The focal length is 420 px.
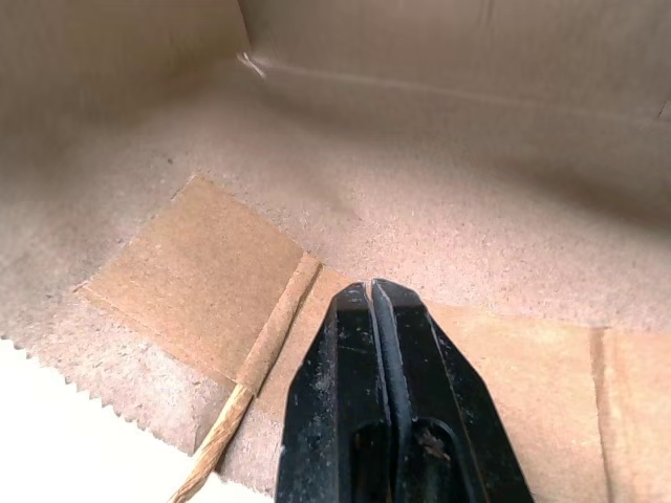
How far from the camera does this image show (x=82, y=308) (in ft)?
0.367

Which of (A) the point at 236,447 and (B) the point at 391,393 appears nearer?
(B) the point at 391,393

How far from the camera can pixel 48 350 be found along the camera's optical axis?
0.342 feet

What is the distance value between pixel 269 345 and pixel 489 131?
0.136 m

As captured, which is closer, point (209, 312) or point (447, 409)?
point (447, 409)

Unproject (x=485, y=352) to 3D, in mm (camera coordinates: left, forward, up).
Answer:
(-40, 106, -26)

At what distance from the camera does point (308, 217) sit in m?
0.149

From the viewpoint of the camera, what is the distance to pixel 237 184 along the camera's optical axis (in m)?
0.156

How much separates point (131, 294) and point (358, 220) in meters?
0.079

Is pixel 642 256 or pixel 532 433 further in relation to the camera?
pixel 642 256

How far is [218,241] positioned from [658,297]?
128 mm

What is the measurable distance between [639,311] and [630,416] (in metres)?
0.035

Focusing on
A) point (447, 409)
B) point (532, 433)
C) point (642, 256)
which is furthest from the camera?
point (642, 256)

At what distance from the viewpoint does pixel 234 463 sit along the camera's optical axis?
0.298 ft

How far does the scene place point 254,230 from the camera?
0.137 metres

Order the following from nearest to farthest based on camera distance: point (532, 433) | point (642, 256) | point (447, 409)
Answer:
point (447, 409) → point (532, 433) → point (642, 256)

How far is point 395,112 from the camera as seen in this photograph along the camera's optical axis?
19.7 centimetres

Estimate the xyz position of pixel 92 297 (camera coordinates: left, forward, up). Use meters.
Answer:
(0.065, 0.111, -0.012)

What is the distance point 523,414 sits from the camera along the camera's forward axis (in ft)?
0.302

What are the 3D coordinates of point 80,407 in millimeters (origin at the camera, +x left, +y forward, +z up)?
(61, 99, -38)

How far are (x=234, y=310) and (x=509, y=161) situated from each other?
0.407ft

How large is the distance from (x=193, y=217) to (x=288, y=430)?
0.289ft

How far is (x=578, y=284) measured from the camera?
0.403 feet
